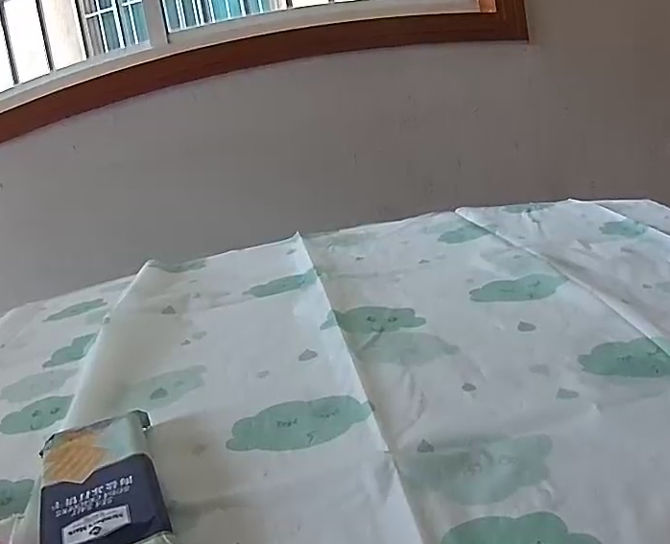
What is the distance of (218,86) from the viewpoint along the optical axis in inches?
46.39

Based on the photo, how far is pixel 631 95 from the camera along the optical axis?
125.8cm

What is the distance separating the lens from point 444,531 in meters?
0.197

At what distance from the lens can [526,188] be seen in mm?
1304

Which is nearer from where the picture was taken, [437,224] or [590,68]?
[437,224]

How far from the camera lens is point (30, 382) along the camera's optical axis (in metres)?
0.395

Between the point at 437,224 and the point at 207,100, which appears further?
the point at 207,100

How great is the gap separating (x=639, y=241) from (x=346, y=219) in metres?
0.838

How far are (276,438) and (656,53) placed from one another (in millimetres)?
1410

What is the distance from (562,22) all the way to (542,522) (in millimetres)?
1293

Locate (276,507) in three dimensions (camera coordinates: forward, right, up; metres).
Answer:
(0.224, -0.024, -0.094)

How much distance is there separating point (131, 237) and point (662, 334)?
112.5 centimetres

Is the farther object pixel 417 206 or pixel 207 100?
pixel 417 206

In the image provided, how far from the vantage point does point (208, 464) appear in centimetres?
26.0

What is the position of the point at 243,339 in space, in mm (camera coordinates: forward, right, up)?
(391, -61, -44)

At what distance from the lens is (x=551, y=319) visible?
1.160 ft

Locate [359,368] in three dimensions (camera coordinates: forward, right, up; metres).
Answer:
(0.323, 0.014, -0.054)

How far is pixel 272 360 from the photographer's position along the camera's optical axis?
356 millimetres

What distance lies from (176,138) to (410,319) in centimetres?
95.4

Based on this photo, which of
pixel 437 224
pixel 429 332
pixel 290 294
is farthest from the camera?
pixel 437 224

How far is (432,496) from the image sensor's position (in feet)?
0.707

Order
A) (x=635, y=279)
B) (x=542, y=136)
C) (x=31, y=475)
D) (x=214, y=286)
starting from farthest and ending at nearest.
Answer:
(x=542, y=136)
(x=214, y=286)
(x=635, y=279)
(x=31, y=475)

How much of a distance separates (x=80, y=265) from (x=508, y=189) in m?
0.965
